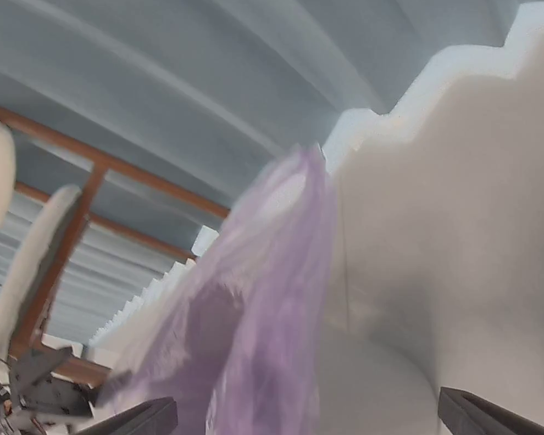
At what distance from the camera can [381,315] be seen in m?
0.341

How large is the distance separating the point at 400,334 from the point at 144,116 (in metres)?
0.590

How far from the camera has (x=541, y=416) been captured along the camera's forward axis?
5.67 inches

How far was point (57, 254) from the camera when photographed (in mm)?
544

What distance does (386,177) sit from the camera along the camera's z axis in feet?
1.456

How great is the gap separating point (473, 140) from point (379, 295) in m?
0.257

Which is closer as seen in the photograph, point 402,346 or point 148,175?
point 402,346

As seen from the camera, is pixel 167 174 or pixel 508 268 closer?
pixel 508 268

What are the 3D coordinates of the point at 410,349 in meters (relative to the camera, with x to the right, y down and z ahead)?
(0.162, 0.154, 0.287)

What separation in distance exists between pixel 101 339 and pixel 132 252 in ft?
6.351

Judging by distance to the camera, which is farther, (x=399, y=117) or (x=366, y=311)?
(x=399, y=117)

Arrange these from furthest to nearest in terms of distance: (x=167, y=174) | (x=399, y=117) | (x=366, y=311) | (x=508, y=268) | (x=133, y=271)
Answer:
(x=133, y=271), (x=167, y=174), (x=399, y=117), (x=366, y=311), (x=508, y=268)

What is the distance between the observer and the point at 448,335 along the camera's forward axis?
0.855ft

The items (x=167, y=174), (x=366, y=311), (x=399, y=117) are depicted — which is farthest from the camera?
(x=167, y=174)

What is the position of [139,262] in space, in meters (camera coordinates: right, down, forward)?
(-0.492, 0.153, 1.008)

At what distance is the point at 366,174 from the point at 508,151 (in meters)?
0.237

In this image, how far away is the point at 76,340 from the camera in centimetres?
288.3

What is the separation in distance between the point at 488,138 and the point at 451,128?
6.8 cm

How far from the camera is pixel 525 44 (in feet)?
1.010

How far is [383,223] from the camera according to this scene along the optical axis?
410 millimetres

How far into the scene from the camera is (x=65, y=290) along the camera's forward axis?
138.2 cm

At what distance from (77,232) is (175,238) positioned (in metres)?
0.372

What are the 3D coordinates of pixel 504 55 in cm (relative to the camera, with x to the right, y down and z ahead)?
(35.3, -27.5, 33.9)
